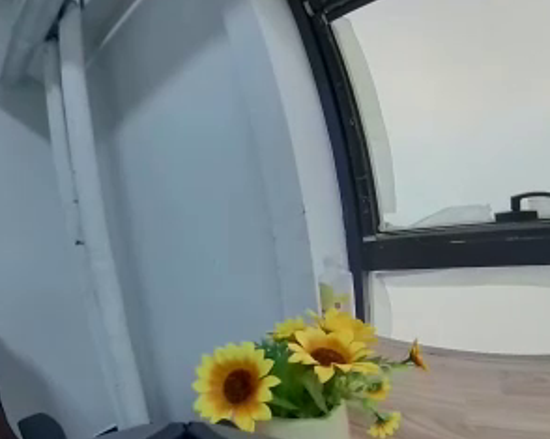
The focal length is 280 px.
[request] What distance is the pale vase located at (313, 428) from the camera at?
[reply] I'd estimate 24.4 centimetres.
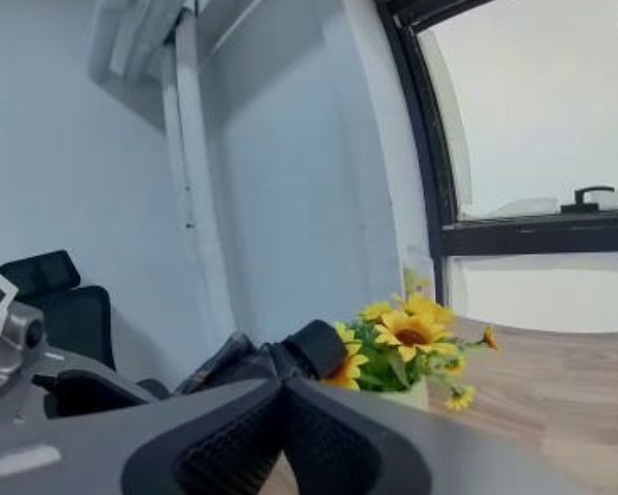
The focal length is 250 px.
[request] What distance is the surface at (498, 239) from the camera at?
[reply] I'd estimate 68.7 centimetres.
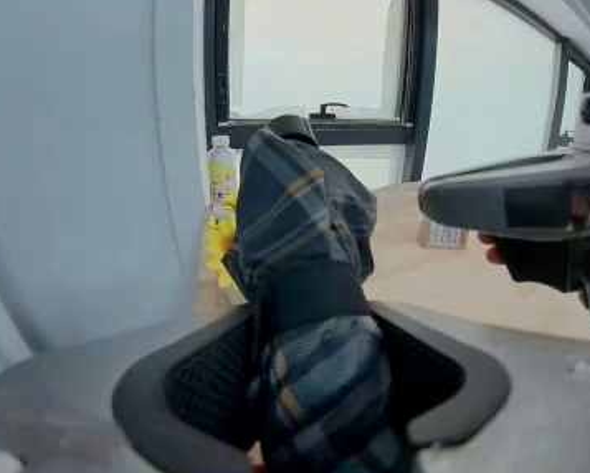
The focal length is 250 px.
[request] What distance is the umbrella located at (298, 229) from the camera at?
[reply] I'd estimate 9.2 centimetres.
